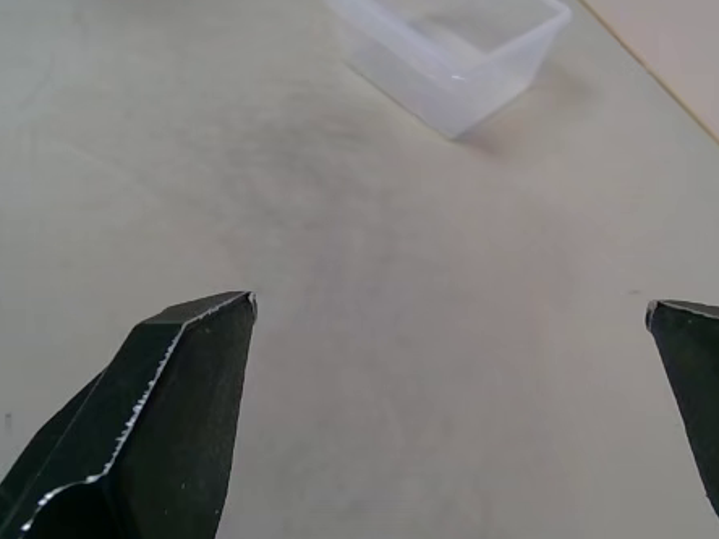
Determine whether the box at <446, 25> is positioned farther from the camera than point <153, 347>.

Yes.

